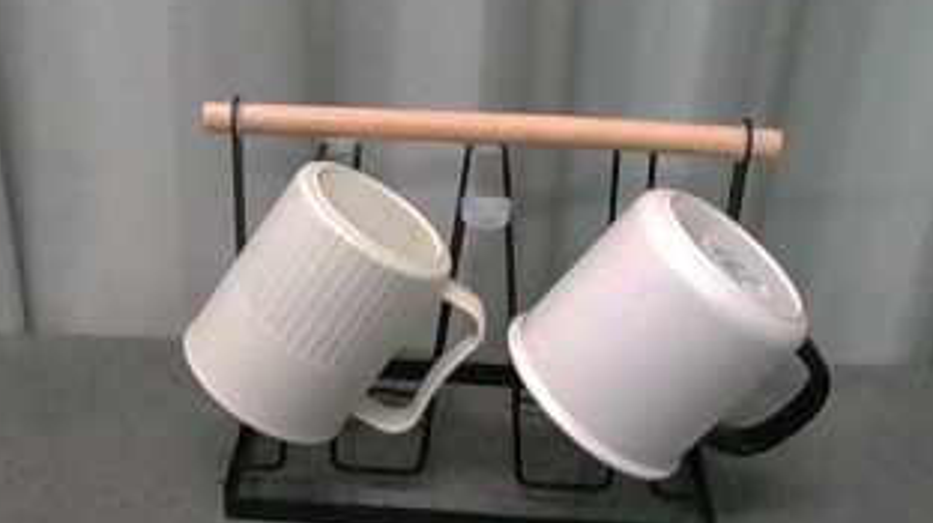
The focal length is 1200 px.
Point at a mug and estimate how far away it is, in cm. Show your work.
Location: (339, 273)
Opposite edges: (263, 432), (419, 213)
Size in the image = sqrt((419 - 263)**2 + (432 - 213)**2) = 269 px
True size ~ 11.6 cm
Distance from the camera = focal length * true size / size in the image = 1200 * 11.6 / 269 = 51.7 cm
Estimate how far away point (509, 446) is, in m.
0.600
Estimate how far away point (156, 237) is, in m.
0.674
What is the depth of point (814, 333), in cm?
69.8
